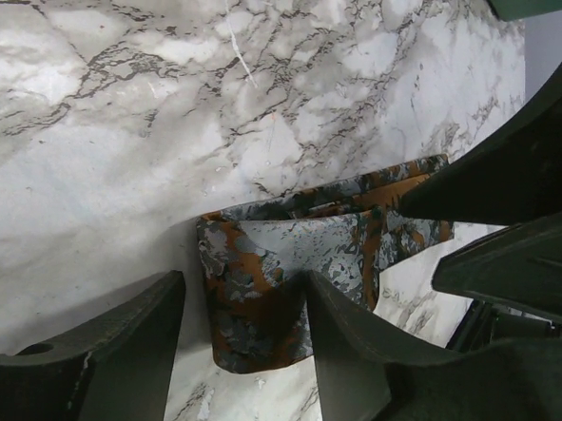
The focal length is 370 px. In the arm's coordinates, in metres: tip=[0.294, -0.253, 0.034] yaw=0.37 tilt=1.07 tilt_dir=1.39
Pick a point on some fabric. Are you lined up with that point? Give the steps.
Fabric: pixel (340, 230)
Going straight down, the gripper lands at: (243, 279)
Offset right in the picture ≈ 0.027 m
Offset up in the picture ≈ 0.020 m
Picture right, in the arm's axes = (cos(yaw), sin(yaw)) = (cos(0.37), sin(0.37)) = (0.932, 0.362)
Picture up, in the arm's axes = (-sin(yaw), cos(yaw)) = (-0.362, 0.932)
Move = offset right · picture right + offset up · picture up = 0.027 · (0.932, 0.362) + 0.020 · (-0.362, 0.932) = (0.018, 0.028) m
Target = tip + move = (0.294, -0.253) + (0.018, 0.028) = (0.312, -0.225) m
Distance to move = √(0.018² + 0.028²) = 0.033 m
Lined up (within 0.02 m)? 0.033 ≥ 0.02, so no
